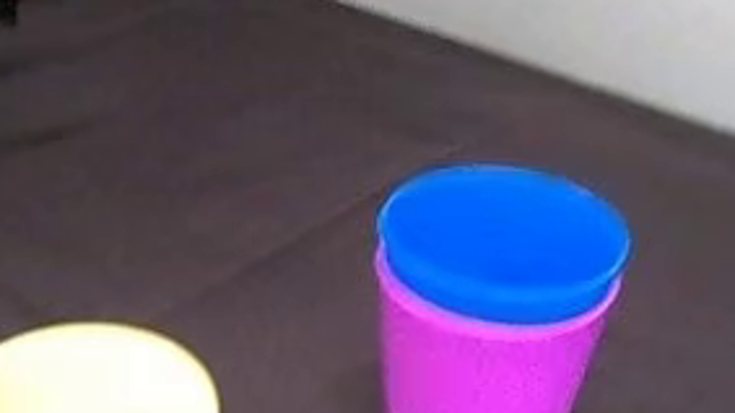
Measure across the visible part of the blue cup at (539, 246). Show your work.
Real size ≈ 6.4 cm
Edges: (379, 236), (630, 252)
Size in the image = √((630 − 379)² + (252 − 236)²) = 252 px
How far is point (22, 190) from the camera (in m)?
0.47
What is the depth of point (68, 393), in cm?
25.1
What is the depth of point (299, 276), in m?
0.41
